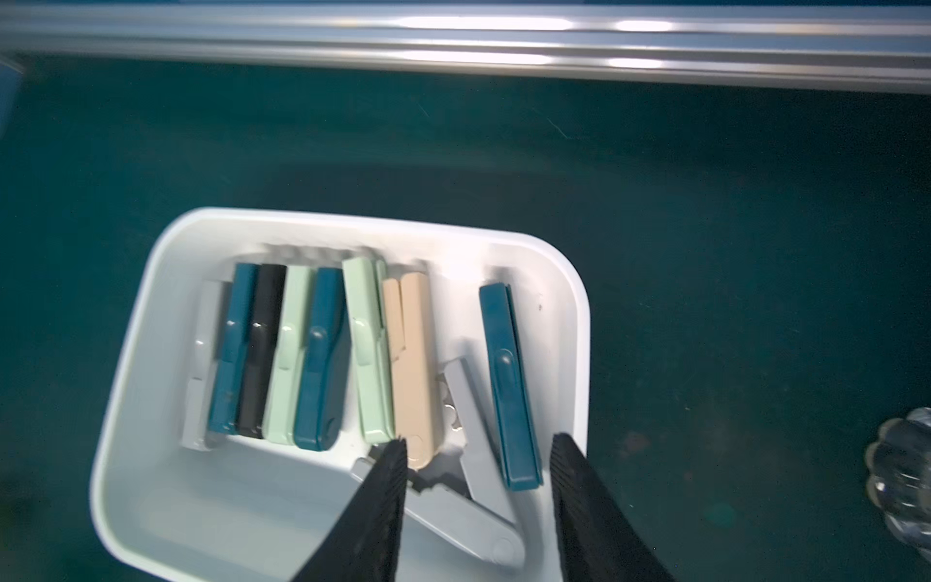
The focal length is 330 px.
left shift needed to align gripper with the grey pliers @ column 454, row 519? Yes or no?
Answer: yes
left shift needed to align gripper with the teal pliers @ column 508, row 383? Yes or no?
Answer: no
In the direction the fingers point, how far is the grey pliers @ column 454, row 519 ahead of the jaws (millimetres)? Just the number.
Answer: 82
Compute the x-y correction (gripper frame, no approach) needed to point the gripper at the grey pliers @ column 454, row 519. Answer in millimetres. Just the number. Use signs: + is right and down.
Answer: (-13, 168)
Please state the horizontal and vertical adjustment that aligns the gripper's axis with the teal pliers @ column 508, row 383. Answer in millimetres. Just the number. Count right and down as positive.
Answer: (28, 85)
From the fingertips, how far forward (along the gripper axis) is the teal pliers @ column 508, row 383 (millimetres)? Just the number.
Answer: 125
